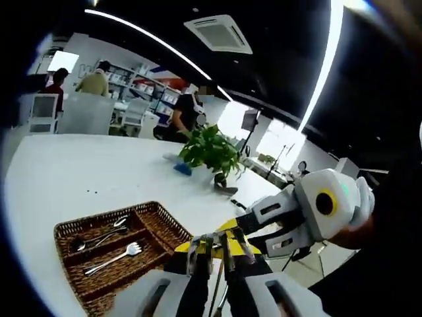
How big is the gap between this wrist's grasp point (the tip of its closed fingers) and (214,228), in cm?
42.5

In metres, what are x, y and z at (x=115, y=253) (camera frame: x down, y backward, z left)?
(0.191, -0.217, 0.244)

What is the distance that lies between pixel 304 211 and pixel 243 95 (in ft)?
18.428

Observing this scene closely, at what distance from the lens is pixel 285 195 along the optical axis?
0.510 ft

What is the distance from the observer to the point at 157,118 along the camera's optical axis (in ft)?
8.904

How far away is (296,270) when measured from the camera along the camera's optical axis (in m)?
1.357

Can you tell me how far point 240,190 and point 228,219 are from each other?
1.427 ft

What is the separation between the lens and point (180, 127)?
1.368 metres

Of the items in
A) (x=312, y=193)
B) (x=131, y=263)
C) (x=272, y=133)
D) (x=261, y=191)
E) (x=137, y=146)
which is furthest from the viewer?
(x=272, y=133)

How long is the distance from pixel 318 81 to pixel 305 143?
3.609 meters

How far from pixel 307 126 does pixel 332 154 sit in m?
1.504

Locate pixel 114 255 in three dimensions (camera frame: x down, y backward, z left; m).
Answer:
(0.192, -0.211, 0.245)

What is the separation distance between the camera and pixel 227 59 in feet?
8.825

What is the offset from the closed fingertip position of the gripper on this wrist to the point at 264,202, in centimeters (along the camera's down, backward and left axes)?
(-1.5, -2.8, -5.5)

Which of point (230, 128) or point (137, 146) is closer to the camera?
point (137, 146)

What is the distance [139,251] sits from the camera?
26.4 centimetres

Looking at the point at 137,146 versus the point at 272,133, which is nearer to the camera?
the point at 137,146

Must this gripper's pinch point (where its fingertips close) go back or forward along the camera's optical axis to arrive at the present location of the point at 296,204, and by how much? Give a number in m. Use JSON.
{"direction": "forward", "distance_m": 0.023}

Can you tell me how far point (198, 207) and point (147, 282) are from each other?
22.27 inches

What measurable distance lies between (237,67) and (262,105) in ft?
7.621

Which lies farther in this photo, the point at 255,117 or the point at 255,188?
the point at 255,117

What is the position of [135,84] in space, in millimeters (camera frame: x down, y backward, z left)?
(-3070, -3503, 2950)

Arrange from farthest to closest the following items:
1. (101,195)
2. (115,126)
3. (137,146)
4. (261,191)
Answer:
(115,126) → (261,191) → (137,146) → (101,195)

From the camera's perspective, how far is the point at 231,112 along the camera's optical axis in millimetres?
5630

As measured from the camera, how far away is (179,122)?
4.430ft

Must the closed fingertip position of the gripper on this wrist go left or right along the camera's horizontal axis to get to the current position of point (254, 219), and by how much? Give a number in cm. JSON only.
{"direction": "right", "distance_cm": 4.1}

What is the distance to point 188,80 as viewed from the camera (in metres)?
5.077
